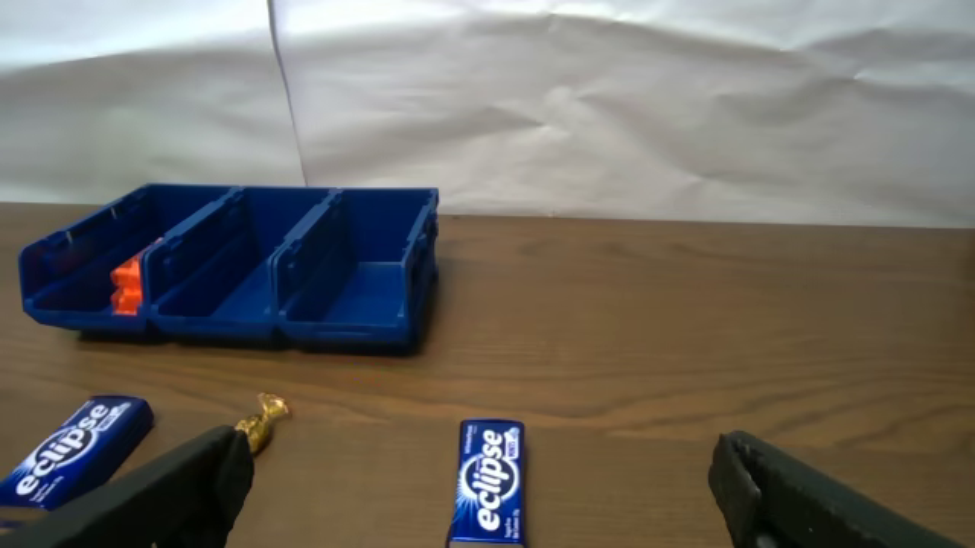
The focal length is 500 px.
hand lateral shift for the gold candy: 5.6 inches to the left.
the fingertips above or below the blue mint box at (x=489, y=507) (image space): Above.
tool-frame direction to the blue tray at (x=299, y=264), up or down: Down.
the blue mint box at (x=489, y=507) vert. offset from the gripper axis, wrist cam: 5.7 inches down.
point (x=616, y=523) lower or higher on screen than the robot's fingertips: Lower.
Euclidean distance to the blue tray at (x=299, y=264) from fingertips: 12.7 inches.
